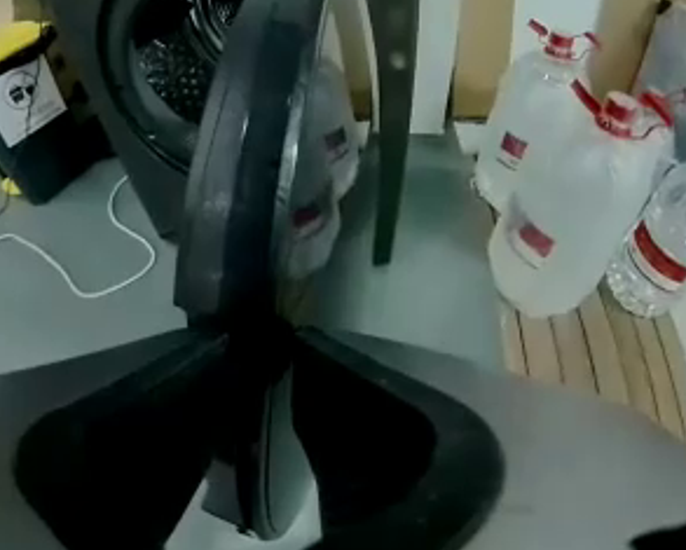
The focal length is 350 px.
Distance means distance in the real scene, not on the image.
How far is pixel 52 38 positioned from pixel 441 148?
1301 mm

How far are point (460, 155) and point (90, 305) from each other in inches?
45.40

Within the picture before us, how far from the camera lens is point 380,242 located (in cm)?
76.3

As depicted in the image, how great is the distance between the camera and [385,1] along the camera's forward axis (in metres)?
0.352

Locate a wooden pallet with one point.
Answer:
(593, 352)

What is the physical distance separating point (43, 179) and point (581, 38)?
66.29 inches

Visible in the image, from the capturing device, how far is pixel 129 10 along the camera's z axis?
0.356 meters

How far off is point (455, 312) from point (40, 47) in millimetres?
1328

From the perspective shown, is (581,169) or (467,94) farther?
(467,94)

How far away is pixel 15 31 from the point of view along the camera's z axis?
597mm

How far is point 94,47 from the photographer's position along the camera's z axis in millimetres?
406

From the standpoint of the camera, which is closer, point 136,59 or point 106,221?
point 136,59

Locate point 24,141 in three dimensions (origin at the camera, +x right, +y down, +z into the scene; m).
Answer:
(-0.970, -0.343, 0.761)

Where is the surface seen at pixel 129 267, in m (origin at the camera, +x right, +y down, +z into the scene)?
(-0.547, 0.009, 0.839)

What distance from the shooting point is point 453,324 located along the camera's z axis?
0.790m

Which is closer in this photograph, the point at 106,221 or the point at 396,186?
the point at 396,186

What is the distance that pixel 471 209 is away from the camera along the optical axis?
38.27 inches

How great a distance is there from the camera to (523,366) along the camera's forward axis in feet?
2.718
